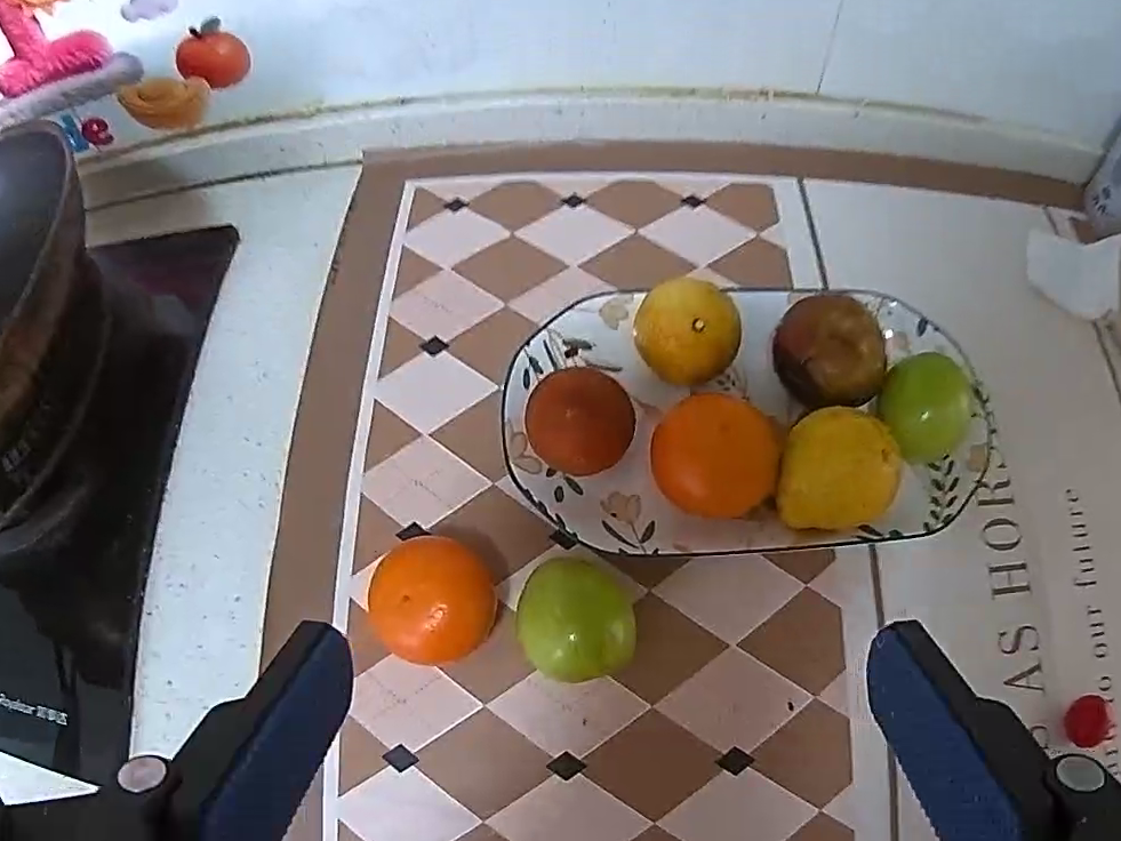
Q: Measure the width of the green apple at column 573, row 610 from the image. Round it.
A: Just about 5 centimeters.
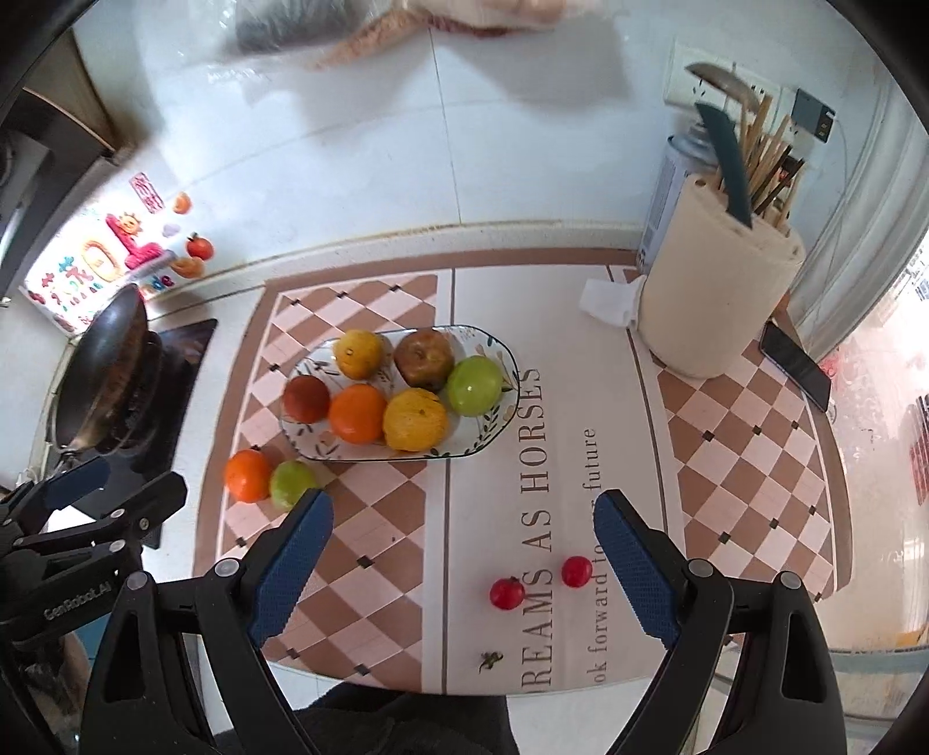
Q: Measure the width of the green fruit at column 475, row 381 from the image. Round it.
A: Just about 5 centimeters.
